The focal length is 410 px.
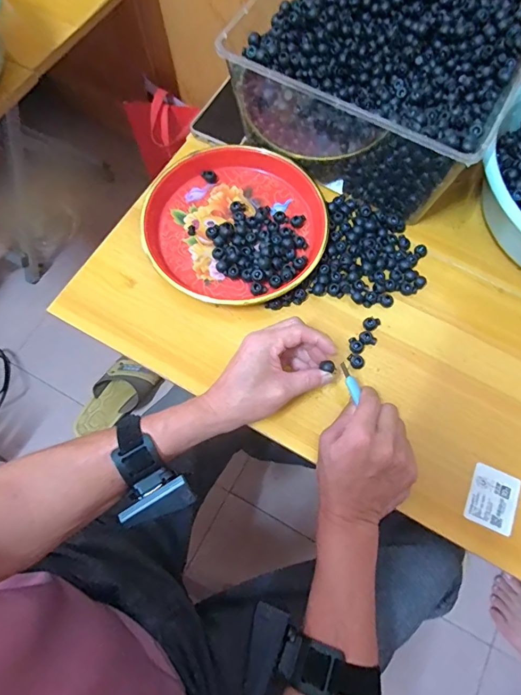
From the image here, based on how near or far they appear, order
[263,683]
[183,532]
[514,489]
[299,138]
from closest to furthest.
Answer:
1. [263,683]
2. [514,489]
3. [299,138]
4. [183,532]

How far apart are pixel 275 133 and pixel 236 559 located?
752 millimetres

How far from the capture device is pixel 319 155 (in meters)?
0.478

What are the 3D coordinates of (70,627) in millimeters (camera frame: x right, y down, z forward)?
(-148, 220, 333)

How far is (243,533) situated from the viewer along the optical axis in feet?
2.724

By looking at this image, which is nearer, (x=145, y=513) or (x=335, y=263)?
(x=145, y=513)

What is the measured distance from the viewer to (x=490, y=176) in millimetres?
422

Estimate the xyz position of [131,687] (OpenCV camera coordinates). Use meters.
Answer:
(-0.099, 0.264, 0.327)

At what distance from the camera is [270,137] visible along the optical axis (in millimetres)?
482

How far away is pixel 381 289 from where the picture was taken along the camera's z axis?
0.473m

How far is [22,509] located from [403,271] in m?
0.436

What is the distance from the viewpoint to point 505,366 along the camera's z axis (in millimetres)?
447

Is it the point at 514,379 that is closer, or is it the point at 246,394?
the point at 246,394

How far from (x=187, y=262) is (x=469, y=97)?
14.58 inches

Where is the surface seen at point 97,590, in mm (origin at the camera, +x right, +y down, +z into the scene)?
(-161, 242, 421)

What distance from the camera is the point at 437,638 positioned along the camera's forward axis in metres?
0.791

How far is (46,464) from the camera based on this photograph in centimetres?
34.8

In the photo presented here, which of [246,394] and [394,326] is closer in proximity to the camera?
[246,394]

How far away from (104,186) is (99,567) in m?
0.969

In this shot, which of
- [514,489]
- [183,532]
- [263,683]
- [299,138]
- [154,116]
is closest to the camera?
[263,683]

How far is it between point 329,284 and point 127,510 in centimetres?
31.5

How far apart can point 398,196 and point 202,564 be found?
0.745 m

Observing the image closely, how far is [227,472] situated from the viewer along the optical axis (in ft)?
2.844
